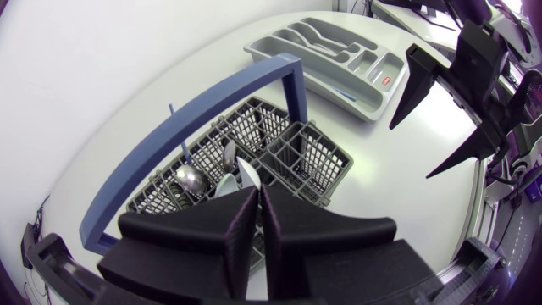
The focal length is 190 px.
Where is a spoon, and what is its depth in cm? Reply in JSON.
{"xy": [190, 176], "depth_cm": 16.3}
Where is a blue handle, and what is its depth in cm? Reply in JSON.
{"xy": [279, 67], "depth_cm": 12.3}
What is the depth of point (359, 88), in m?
0.36
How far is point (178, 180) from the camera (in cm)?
15.9
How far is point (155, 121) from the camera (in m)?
0.43
